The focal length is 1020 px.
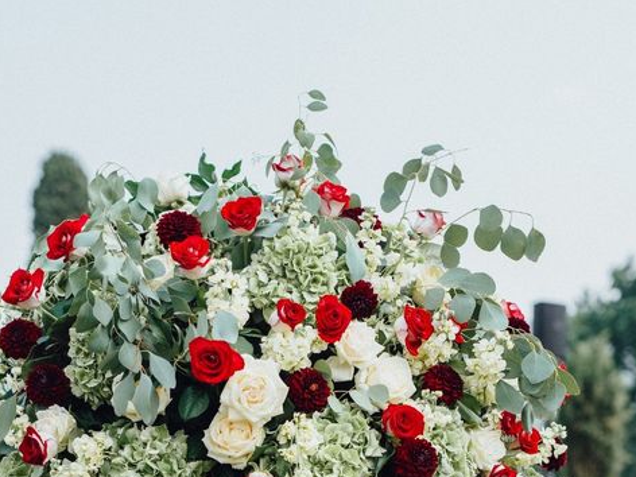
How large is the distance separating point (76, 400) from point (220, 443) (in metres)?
0.33

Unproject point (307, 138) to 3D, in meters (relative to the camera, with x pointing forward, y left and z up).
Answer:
(2.01, 0.02, 0.20)

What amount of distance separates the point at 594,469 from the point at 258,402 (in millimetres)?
17508

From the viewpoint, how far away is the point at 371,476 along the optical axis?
1670 mm

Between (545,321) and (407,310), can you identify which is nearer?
(407,310)

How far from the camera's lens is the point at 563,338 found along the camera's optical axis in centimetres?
1062

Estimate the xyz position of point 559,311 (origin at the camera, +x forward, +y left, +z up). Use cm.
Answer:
(1056, -247, -75)

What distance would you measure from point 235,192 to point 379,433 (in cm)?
57

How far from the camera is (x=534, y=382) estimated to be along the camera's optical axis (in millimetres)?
1769

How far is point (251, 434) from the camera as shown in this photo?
1.61m

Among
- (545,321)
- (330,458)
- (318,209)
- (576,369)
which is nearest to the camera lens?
(330,458)

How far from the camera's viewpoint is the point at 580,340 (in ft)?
107

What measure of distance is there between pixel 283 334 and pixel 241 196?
34 cm

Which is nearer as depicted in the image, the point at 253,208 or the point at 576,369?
the point at 253,208

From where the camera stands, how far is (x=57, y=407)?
171cm

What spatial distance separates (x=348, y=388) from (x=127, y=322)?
42 centimetres

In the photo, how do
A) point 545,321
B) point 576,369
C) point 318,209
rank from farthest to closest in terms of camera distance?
point 576,369
point 545,321
point 318,209

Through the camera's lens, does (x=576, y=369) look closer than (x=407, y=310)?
No

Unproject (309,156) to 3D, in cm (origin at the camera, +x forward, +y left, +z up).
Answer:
(205, 2, 16)

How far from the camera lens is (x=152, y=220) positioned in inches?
77.2

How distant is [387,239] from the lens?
1.96m

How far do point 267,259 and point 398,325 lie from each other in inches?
10.0

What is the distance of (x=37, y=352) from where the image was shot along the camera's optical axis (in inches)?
72.3
